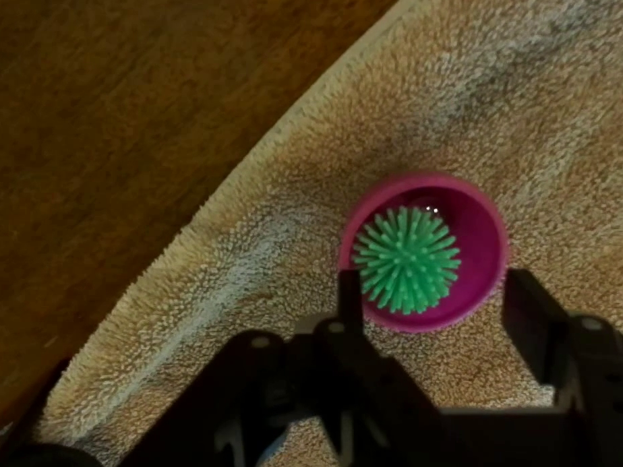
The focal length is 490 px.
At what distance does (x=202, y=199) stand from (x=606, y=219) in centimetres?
16.6

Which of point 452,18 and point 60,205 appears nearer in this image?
point 452,18

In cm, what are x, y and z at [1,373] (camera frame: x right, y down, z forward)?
(-13.8, 6.3, 23.2)

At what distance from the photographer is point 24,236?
8.04 inches

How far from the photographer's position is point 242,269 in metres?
0.199

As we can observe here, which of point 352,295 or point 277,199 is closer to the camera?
point 352,295

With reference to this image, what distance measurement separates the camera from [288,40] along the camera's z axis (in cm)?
17.5

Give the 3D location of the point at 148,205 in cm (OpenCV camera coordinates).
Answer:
(-6.4, -1.1, 20.0)

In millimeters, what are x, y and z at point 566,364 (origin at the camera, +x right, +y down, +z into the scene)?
(58, 30, 109)

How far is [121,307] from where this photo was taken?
0.196 m

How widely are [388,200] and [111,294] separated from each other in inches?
4.97

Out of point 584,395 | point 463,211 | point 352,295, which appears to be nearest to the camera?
point 584,395

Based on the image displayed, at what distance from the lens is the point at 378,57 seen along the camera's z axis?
166 mm

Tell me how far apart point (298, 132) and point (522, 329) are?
98mm

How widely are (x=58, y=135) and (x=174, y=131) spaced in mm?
41

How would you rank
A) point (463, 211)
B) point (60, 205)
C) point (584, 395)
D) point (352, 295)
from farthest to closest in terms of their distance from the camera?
point (60, 205)
point (463, 211)
point (352, 295)
point (584, 395)

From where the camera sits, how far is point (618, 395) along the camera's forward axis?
0.087 metres

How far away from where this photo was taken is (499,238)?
0.165 meters

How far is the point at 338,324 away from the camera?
0.125 metres

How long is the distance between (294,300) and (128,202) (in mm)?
77

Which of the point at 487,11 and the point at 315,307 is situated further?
the point at 315,307

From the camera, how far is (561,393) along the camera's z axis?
119 mm

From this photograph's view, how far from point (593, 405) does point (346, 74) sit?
0.417ft
